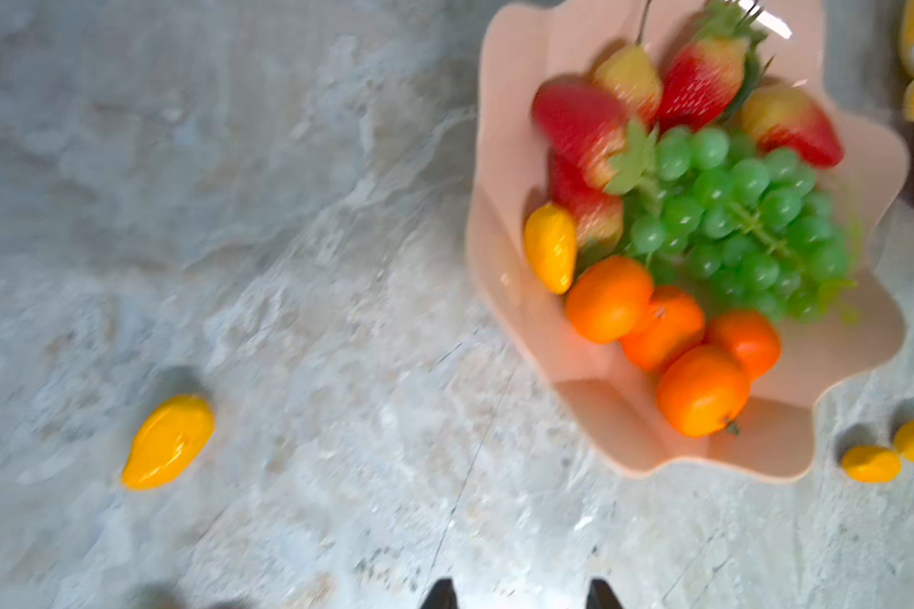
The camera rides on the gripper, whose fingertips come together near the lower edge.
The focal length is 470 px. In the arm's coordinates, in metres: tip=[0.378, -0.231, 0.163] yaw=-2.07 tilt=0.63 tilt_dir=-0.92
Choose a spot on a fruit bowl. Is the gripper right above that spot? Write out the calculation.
Fruit bowl: pixel (537, 43)
Spot straight below the gripper: (429, 470)
Error right in the picture ≈ 0.041 m
Error up in the picture ≈ 0.188 m
Picture right, in the arm's axes = (cos(yaw), sin(yaw)) = (cos(-2.07), sin(-2.07)) = (-0.479, -0.878)
Picture up, in the arm's axes = (-sin(yaw), cos(yaw)) = (0.878, -0.479)
Move = error right × picture right + error up × picture up = 0.041 × (-0.479, -0.878) + 0.188 × (0.878, -0.479) = (0.145, -0.126) m
Target = tip + move = (0.378, -0.231) + (0.145, -0.126) = (0.523, -0.357) m
Distance to move = √(0.145² + (-0.126)²) = 0.192 m
Lined up (within 0.02 m)? 0.192 ≥ 0.02, so no
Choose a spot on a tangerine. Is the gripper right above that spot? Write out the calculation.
Tangerine: pixel (612, 291)
Spot straight below the gripper: (429, 470)
Error right in the picture ≈ 0.075 m
Error up in the picture ≈ 0.080 m
Picture right, in the arm's axes = (cos(yaw), sin(yaw)) = (cos(-2.07), sin(-2.07)) = (-0.479, -0.878)
Picture up, in the arm's axes = (-sin(yaw), cos(yaw)) = (0.878, -0.479)
Move = error right × picture right + error up × picture up = 0.075 × (-0.479, -0.878) + 0.080 × (0.878, -0.479) = (0.034, -0.104) m
Target = tip + move = (0.378, -0.231) + (0.034, -0.104) = (0.412, -0.335) m
Distance to move = √(0.034² + (-0.104)²) = 0.109 m
Lined up (within 0.02 m)? 0.109 ≥ 0.02, so no
